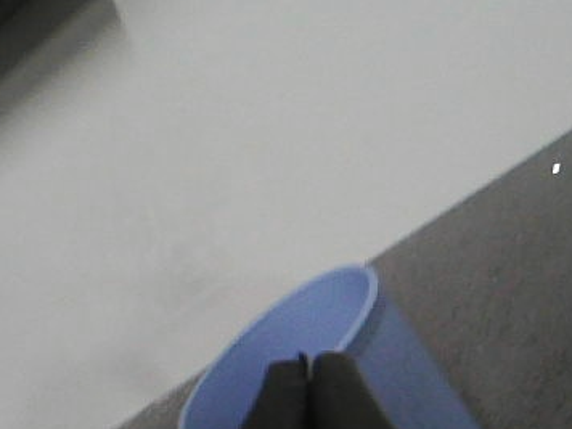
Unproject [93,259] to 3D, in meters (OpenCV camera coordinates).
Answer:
(-0.153, 0.036, 0.636)

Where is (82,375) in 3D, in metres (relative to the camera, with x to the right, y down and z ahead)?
(-0.172, 0.136, 0.678)

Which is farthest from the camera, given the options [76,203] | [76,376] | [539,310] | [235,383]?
[76,376]

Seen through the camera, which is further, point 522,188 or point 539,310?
point 522,188

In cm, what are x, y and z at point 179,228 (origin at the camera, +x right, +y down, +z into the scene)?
(-8.3, 1.1, 61.7)

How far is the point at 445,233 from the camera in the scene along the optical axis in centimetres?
53.7

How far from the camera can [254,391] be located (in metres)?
0.28

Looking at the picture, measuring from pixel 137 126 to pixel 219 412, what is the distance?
1.165 feet

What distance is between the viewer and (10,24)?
0.58 m

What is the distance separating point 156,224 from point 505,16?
0.989 feet

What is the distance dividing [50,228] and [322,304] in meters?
0.40

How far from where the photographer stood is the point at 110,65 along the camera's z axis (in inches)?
22.72

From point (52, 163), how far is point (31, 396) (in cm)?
21.5

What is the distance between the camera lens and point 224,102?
57.6 centimetres

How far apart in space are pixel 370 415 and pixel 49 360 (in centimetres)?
62.8

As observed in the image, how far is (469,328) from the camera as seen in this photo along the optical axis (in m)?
0.42

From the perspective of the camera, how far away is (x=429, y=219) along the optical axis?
58.9 cm

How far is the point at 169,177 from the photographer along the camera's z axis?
0.60 m

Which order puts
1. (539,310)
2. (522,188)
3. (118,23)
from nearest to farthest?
1. (539,310)
2. (522,188)
3. (118,23)

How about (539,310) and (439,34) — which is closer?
(539,310)

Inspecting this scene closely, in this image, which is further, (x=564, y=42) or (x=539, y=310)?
(x=564, y=42)

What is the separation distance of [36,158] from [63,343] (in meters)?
0.16

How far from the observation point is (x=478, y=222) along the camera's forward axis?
0.52 meters
